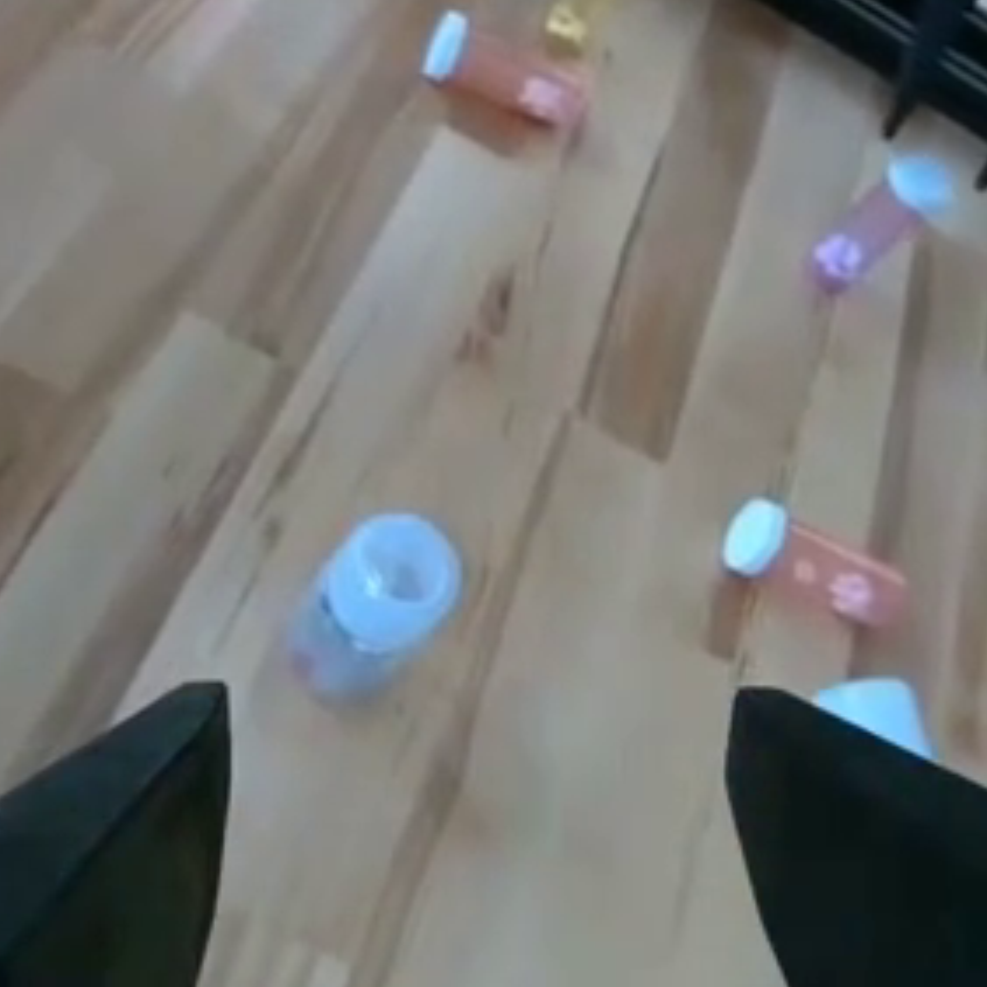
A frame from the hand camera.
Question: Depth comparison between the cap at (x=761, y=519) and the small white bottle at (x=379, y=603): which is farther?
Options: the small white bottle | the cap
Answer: the cap

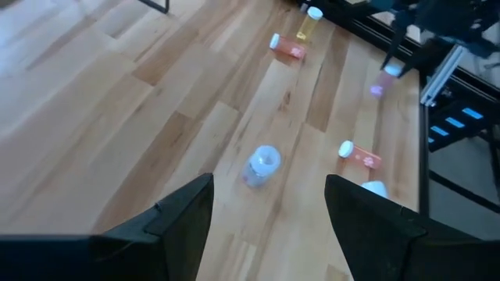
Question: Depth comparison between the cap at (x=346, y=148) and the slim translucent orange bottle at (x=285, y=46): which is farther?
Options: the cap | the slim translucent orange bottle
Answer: the slim translucent orange bottle

